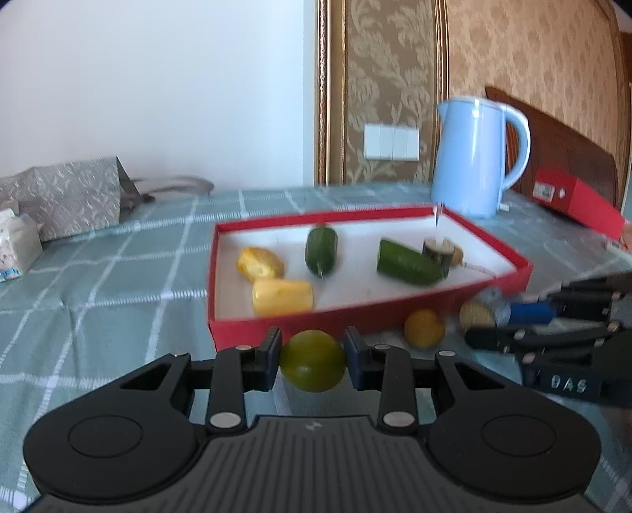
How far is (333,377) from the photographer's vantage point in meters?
0.13

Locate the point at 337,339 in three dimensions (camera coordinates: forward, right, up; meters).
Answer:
(0.208, 0.018, -0.055)

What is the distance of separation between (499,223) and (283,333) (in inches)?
19.33

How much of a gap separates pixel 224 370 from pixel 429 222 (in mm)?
396

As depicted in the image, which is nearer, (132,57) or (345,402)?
(345,402)

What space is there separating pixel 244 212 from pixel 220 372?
421 millimetres

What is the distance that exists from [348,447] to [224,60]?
2.666 ft

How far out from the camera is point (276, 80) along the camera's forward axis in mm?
663

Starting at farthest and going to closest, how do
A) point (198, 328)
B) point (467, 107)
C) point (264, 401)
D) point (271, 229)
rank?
point (467, 107), point (271, 229), point (198, 328), point (264, 401)

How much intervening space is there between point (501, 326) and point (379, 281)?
140mm

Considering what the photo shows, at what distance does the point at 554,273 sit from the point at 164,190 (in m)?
0.73

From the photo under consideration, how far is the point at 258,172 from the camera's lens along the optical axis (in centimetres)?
75.9

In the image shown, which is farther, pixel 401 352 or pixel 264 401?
pixel 264 401

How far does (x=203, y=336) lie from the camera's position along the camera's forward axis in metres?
0.21

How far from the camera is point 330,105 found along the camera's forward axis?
0.64 metres

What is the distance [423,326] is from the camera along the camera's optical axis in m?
0.20

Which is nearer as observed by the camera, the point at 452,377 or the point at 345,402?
the point at 452,377

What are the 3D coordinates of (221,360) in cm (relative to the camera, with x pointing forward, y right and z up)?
(8.8, -2.9, -3.1)

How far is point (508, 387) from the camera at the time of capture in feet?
0.21

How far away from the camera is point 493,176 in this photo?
48.9 cm

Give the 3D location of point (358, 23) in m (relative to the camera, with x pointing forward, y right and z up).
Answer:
(0.560, 0.116, 0.610)

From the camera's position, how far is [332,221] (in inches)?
14.75

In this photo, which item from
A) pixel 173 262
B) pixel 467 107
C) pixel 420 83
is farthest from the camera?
pixel 420 83
